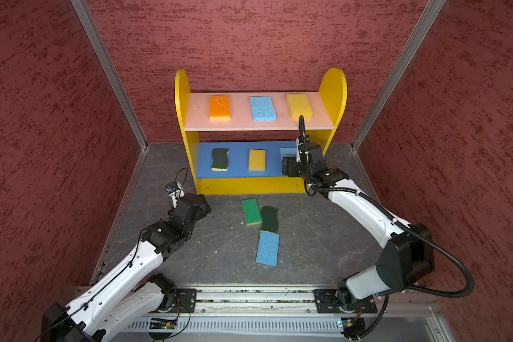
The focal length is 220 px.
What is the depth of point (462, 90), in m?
0.673
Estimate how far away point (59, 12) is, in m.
0.685
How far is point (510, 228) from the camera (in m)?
0.552
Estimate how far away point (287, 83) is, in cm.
97.3
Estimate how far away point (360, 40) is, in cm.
84.1
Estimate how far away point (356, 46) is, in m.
0.859
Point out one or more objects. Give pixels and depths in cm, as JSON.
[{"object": "orange sponge", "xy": [220, 109], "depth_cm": 74.6}, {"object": "perforated metal vent strip", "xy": [334, 325], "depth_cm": 71.9}]
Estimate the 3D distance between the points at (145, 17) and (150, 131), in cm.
56.5
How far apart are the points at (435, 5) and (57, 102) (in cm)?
126.0
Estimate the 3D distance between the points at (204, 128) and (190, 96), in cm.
18.2
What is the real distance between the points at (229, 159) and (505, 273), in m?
0.889
